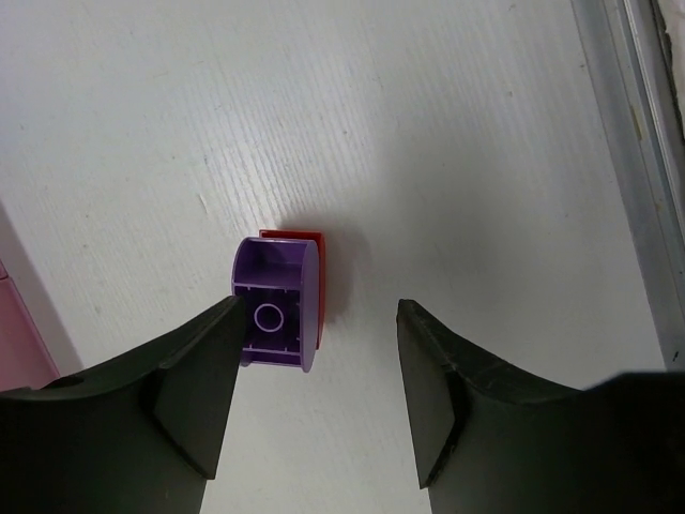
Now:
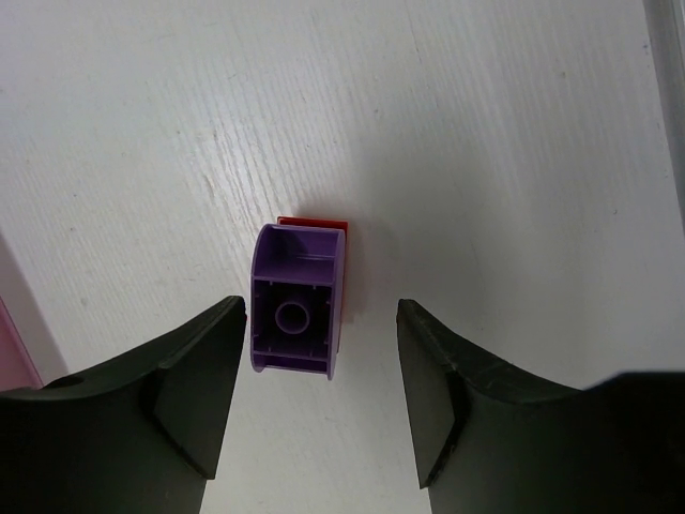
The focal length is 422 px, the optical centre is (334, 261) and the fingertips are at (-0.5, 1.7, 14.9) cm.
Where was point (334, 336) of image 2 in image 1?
[306, 333]
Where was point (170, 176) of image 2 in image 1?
[168, 196]
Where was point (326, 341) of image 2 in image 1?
[298, 337]
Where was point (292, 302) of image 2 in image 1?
[268, 304]
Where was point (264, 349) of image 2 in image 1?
[247, 346]
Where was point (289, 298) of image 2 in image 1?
[265, 300]
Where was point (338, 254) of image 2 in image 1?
[307, 261]
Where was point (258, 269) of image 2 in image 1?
[238, 276]
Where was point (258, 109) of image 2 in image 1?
[242, 135]
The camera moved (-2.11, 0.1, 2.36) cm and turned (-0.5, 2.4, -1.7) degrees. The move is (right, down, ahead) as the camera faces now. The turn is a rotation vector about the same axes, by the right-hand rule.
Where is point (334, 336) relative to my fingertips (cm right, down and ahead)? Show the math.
Match in image 1: (306, 333)
Lens distortion: small
Without the rotation = (306, 333) rotated by (0.5, -2.4, 1.7) degrees = (286, 328)
Disparity in x = 286 − 334 = -48 px
Pixels from centre = 286 − 334 = -48 px
Depth = (focal length × move right − pixels from centre × move ahead) ÷ disparity = (422 × (-2.11) − (-48) × 2.36) ÷ (-48) = (-890.42 − (-113.28)) ÷ (-48) = -777.14 ÷ (-48) = 16.2 cm
Right of the camera = (x − centre x) × depth ÷ focal length = (334 − 334) × 16.2 ÷ 422 = 0.0 cm
Down from the camera = (y − centre y) × depth ÷ focal length = (336 − 261) × 16.2 ÷ 422 = 2.9 cm
From the fingertips = (right, down, depth) − fingertips = (0.0, 2.9, 16.2) − (-0.5, 1.7, 14.9) = (0.5, 1.2, 1.3) cm
Between the fingers? maybe
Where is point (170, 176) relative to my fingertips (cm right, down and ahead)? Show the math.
Match in image 1: (168, 196)
Lens distortion: small
Without the rotation = (168, 196) rotated by (0.5, -2.4, 1.7) degrees = (149, 186)
Disparity in x = 149 − 170 = -21 px
Pixels from centre = 149 − 334 = -185 px
Depth = (focal length × move right − pixels from centre × move ahead) ÷ disparity = (422 × (-2.11) − (-185) × 2.36) ÷ (-21) = (-890.42 − (-436.6)) ÷ (-21) = -453.82 ÷ (-21) = 21.6 cm
Right of the camera = (x − centre x) × depth ÷ focal length = (170 − 334) × 21.6 ÷ 422 = -8.4 cm
Down from the camera = (y − centre y) × depth ÷ focal length = (176 − 261) × 21.6 ÷ 422 = -4.4 cm
From the fingertips = (right, down, depth) − fingertips = (-8.4, -4.4, 21.6) − (-0.5, 1.7, 14.9) = (-7.9, -6.1, 6.7) cm
Between the fingers? no
